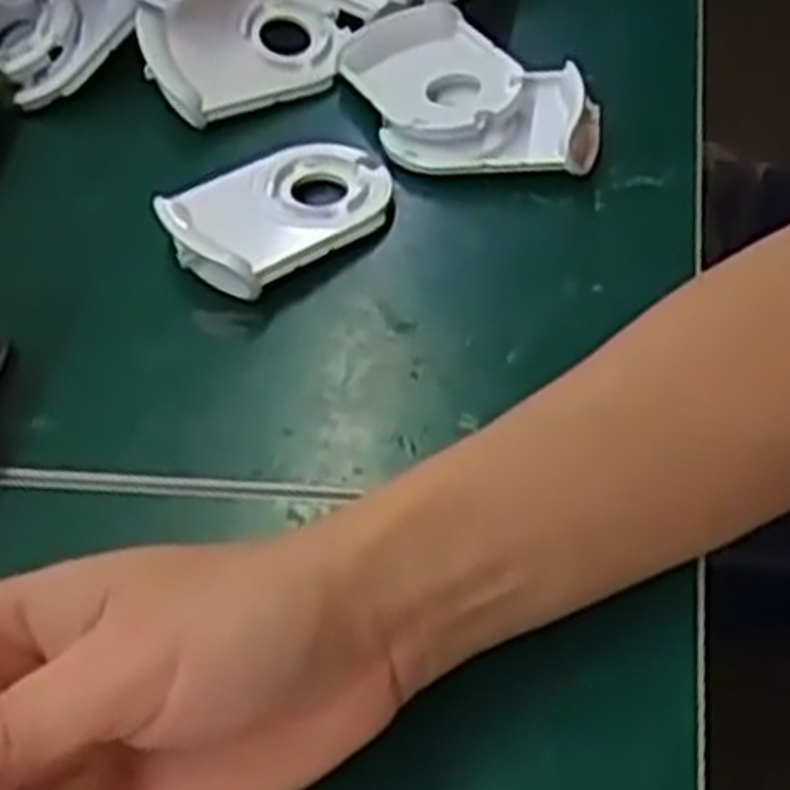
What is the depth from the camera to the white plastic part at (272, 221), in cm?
46.4
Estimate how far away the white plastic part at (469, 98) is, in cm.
50.6
